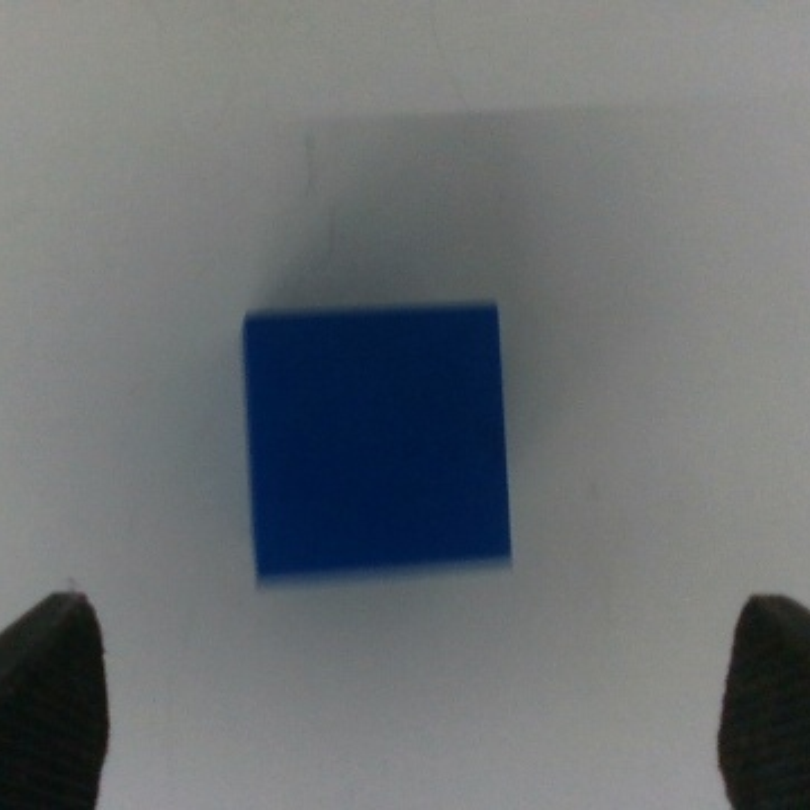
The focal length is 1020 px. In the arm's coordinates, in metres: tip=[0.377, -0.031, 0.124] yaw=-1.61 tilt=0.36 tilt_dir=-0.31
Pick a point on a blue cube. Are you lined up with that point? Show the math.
Blue cube: at (376, 442)
Spot straight below the gripper: (343, 549)
Offset right in the image ≈ 0.007 m
Offset up in the image ≈ 0.023 m
Image right, in the arm's axes = (cos(yaw), sin(yaw)) = (cos(-1.61), sin(-1.61)) = (-0.039, -0.999)
Image up, in the arm's axes = (-sin(yaw), cos(yaw)) = (0.999, -0.039)
Move = offset right × image right + offset up × image up = 0.007 × (-0.039, -0.999) + 0.023 × (0.999, -0.039) = (0.023, -0.008) m
Target = tip + move = (0.377, -0.031) + (0.023, -0.008) = (0.400, -0.039) m
Distance to move = √(0.023² + (-0.008)²) = 0.024 m
Lined up (within 0.02 m)? 0.024 ≥ 0.02, so no
